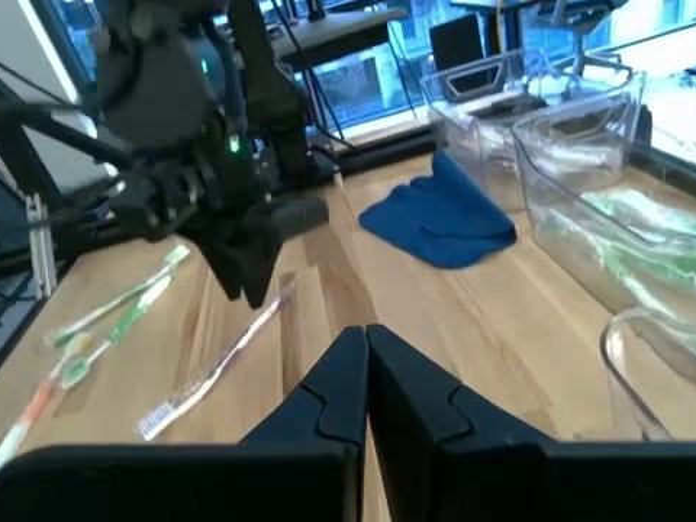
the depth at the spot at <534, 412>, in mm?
about 300 millimeters

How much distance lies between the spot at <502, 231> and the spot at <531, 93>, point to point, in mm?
about 382 millimeters

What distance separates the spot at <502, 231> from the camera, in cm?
about 46.5 centimeters

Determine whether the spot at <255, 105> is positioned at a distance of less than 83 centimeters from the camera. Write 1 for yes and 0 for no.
1

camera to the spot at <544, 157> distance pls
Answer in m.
about 0.463 meters

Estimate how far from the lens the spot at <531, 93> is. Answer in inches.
about 29.1 inches

